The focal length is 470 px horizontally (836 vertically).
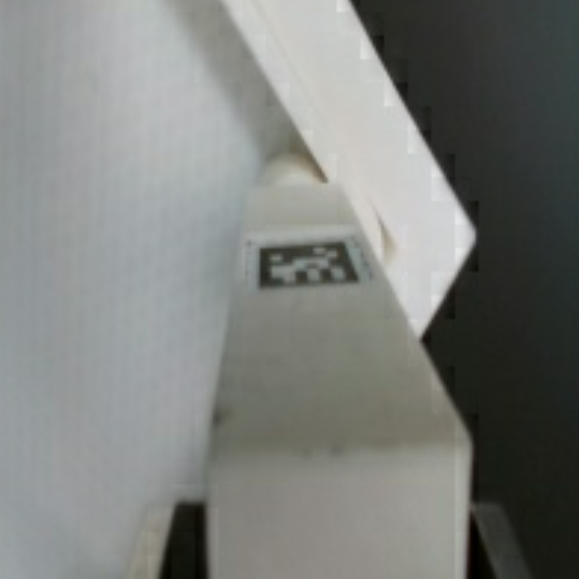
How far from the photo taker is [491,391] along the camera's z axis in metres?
0.208

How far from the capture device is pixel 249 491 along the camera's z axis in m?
0.066

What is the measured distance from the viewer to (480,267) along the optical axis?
197mm

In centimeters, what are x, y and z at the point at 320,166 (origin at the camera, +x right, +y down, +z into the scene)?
(1.1, -2.4, 16.0)

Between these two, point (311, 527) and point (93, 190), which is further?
point (93, 190)

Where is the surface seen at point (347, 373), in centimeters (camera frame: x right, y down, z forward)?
(1.0, 0.8, 7.9)

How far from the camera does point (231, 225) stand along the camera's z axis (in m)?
0.186

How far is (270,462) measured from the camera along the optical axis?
0.217ft

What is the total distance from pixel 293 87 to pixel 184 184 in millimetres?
53

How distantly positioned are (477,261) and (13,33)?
186mm

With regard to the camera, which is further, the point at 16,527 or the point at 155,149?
the point at 16,527

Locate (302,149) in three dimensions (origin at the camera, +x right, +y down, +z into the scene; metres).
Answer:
(0.005, -0.031, 0.182)

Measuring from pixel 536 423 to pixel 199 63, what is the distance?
0.171 metres

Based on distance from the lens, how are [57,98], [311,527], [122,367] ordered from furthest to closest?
[122,367]
[57,98]
[311,527]

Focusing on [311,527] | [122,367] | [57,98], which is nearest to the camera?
[311,527]

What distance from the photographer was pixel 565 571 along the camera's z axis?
0.747ft

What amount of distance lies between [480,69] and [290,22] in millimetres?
81

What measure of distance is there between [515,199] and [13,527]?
0.742 feet

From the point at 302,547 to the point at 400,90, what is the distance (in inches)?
5.43

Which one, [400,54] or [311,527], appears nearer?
[311,527]

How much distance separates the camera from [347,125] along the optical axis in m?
0.157

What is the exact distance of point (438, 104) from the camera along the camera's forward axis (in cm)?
18.4

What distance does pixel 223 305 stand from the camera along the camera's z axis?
19.2 centimetres
